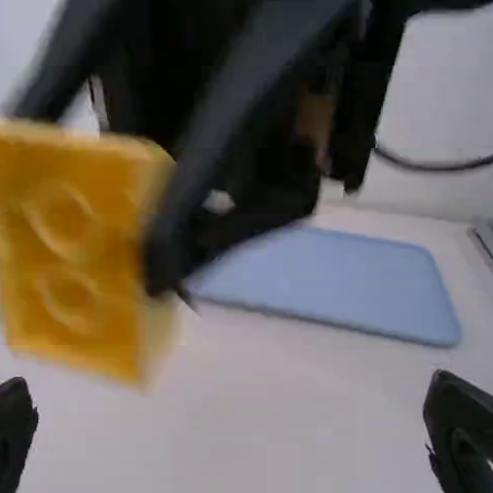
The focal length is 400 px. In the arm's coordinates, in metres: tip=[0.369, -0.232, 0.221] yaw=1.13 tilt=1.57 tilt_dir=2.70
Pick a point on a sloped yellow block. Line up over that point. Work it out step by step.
Sloped yellow block: pixel (68, 197)
Spot straight below the gripper: (228, 395)
Offset right in the image: about -0.026 m
Offset up in the image: about -0.009 m (measured in the arm's xy plane; from this camera angle, the point appears above the landing spot)
Image right, in the arm's axes = (cos(yaw), sin(yaw)) = (cos(1.13), sin(1.13)) = (0.427, 0.904)
Image up, in the arm's axes = (-sin(yaw), cos(yaw)) = (-0.904, 0.427)
Move = offset right * image right + offset up * image up = -0.026 * (0.427, 0.904) + (-0.009) * (-0.904, 0.427) = (-0.003, -0.027) m
New position = tip + move = (0.369, -0.232) + (-0.003, -0.027) = (0.366, -0.259) m
Distance to move = sqrt((-0.003)^2 + (-0.027)^2) = 0.027 m
Lined up before moving (within 0.02 m)? 0.027 >= 0.02, so no
